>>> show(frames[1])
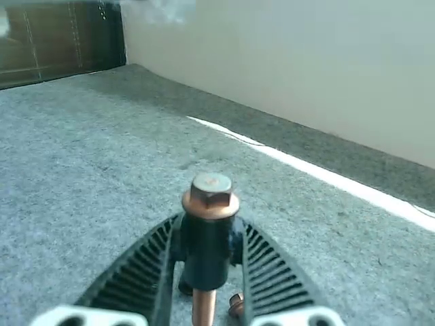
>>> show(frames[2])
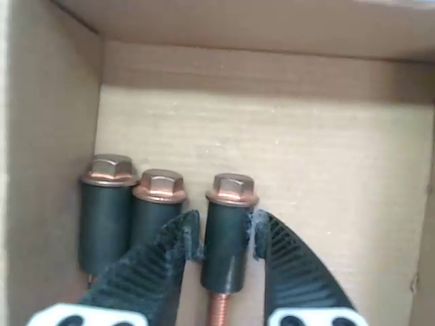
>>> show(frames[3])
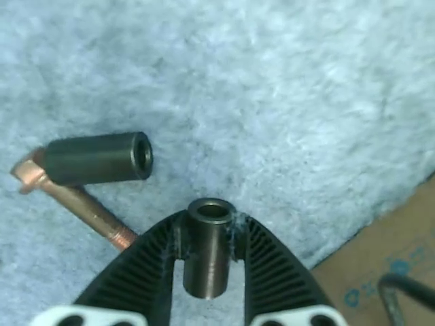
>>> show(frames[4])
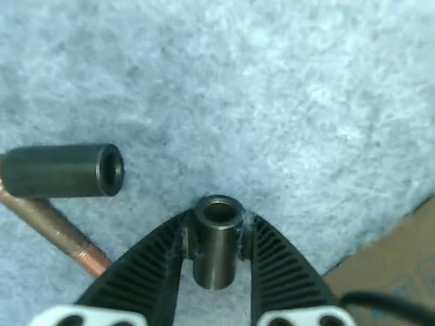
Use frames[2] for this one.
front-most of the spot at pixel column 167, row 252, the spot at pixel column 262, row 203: spot at pixel column 167, row 252
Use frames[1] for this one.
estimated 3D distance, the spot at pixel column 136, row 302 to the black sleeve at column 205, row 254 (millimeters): 37
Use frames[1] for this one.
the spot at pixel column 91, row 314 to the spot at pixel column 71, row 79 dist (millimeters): 669
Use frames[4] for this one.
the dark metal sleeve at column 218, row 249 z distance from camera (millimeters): 108
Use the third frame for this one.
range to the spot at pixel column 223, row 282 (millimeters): 123
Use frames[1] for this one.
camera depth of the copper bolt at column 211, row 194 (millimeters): 106
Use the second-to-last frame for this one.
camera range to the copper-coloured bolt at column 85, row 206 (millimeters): 127
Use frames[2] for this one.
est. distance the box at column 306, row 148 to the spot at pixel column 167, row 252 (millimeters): 72
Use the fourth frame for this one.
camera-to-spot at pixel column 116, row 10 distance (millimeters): 85
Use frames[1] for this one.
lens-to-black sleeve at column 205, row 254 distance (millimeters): 114
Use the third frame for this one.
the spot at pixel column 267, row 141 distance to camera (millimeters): 115
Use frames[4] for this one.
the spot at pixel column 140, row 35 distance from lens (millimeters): 88
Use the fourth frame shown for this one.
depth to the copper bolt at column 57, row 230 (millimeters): 119
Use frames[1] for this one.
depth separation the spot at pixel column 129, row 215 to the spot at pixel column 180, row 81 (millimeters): 351
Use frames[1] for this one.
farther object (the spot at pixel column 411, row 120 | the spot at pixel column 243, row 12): spot at pixel column 243, row 12
